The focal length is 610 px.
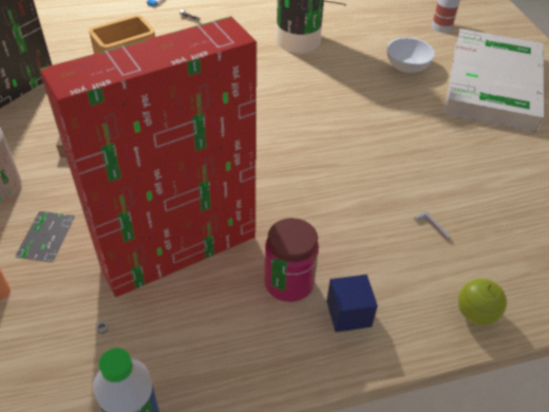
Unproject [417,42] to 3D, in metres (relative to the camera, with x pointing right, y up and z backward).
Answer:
(0.273, 0.311, -1.175)

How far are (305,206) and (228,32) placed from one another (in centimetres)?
33.7

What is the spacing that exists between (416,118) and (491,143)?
13.2 cm

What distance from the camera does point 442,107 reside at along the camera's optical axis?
1.09 metres

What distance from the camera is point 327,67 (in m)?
1.16

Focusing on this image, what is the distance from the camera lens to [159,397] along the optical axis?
27.76 inches

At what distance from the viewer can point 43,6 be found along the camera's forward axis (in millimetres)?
1275

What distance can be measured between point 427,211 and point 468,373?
0.824 ft

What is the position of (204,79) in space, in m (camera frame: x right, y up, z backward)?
(-0.072, 0.130, -0.638)

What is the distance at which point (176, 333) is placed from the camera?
2.505ft

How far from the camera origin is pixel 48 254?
0.84 metres

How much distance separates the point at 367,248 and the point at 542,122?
1.358ft

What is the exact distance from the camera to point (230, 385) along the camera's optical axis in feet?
2.36

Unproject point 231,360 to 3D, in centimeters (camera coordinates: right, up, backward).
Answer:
(-5.2, -18.8, -74.0)

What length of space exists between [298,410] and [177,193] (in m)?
0.29

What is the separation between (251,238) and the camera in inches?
34.19

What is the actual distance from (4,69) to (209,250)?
1.614 ft

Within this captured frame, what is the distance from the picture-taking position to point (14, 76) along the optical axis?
1.04m
